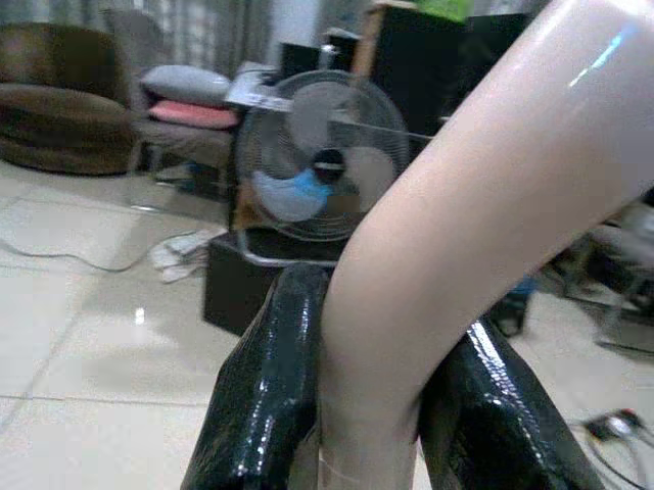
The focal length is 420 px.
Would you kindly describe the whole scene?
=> In the foreground, a pair of shiny black gripper fingers sits on either side of a smooth, pale, curved object that looks like part of a mannequin limb. Behind it is a room with a light tiled floor, where a fan stands on a dark box and a chair holds a couple of cushions. A brown rounded armchair and patterned curtains can be seen towards the left, and some cables lie on the floor.
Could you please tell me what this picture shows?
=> It shows a smooth, pale, bent limb-like object between glossy black gripper fingers, in a tiled room with furniture and other items behind it.
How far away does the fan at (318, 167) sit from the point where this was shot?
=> From where the picture was taken, the fan at (318, 167) is about 97.9 cm away.
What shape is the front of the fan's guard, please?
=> It is round.
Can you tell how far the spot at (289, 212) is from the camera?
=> The spot at (289, 212) is at a depth of 103.2 cm.
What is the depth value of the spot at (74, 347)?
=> The camera is separated from the spot at (74, 347) by 103.7 cm.
